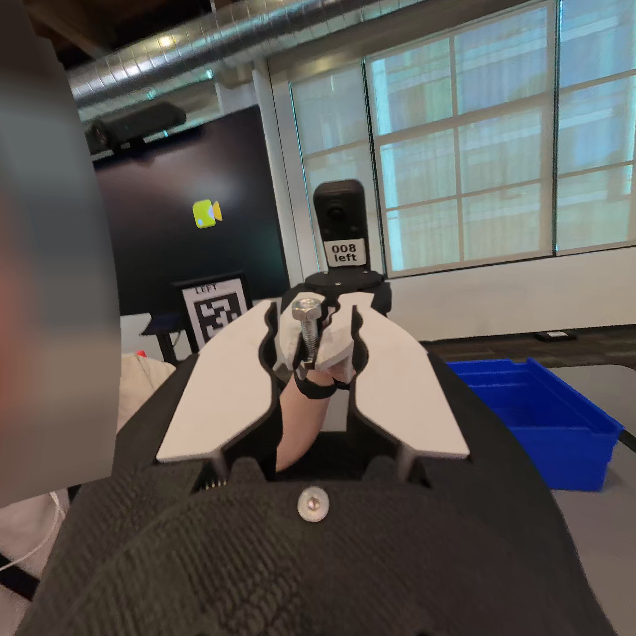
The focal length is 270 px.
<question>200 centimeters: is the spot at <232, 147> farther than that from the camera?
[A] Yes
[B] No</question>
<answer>[B]</answer>
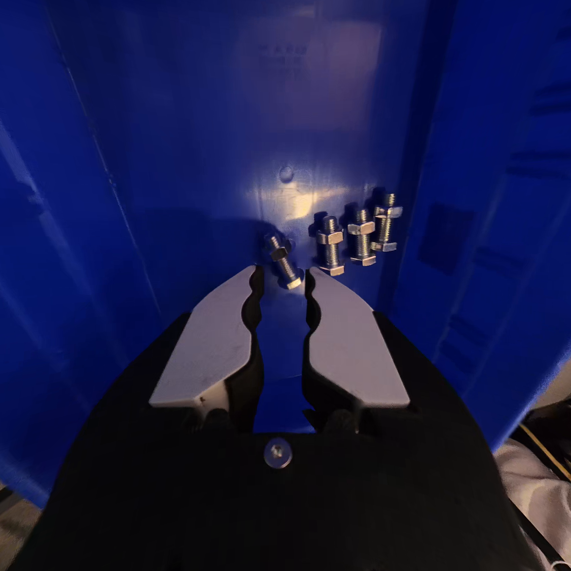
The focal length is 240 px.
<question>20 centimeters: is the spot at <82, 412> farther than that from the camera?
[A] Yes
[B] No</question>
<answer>[B]</answer>
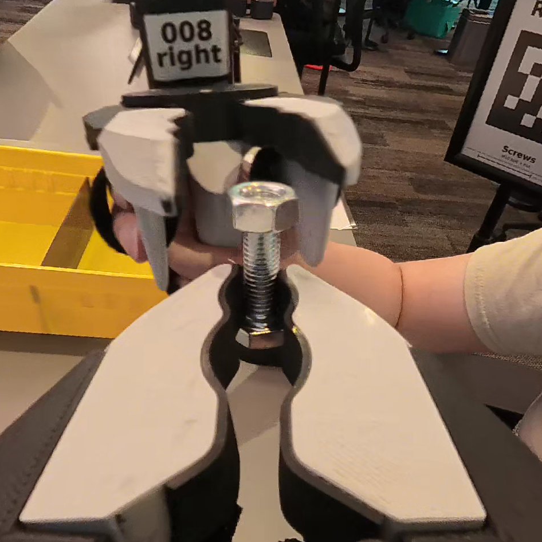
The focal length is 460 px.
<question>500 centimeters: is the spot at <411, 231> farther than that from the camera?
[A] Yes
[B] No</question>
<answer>[B]</answer>
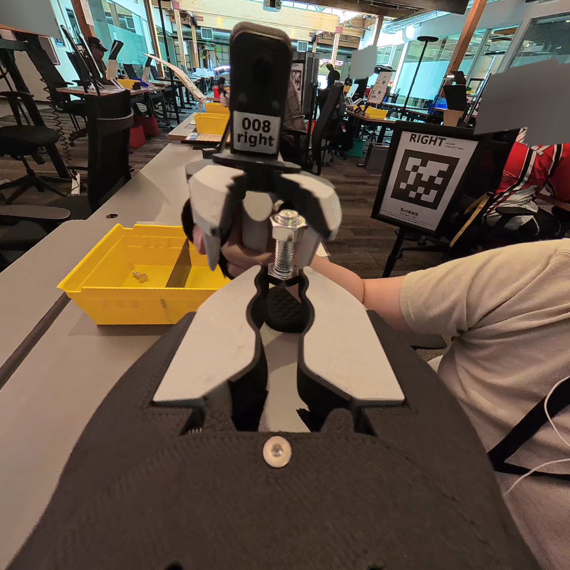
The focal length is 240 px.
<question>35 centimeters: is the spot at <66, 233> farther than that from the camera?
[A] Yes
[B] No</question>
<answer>[A]</answer>
